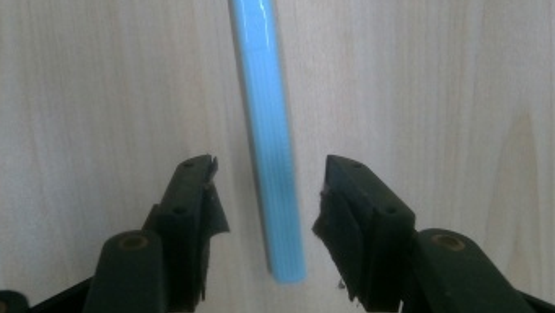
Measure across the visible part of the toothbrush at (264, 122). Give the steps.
Physical size ≈ 1.2 cm
Edges: (251, 125), (284, 120)
Size in pixels = √((284 - 251)² + (125 - 120)²) = 33 px
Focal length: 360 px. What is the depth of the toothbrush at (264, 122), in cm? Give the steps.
Distance from the camera = focal length × physical size / size in pixels = 360 × 1.2 / 33 = 13.1 cm
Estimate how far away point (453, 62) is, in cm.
13.5
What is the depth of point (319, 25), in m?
0.129
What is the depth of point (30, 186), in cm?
13.3
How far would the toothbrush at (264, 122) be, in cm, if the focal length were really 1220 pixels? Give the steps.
Distance from the camera = focal length × physical size / size in pixels = 1220 × 1.2 / 33 = 44.4 cm
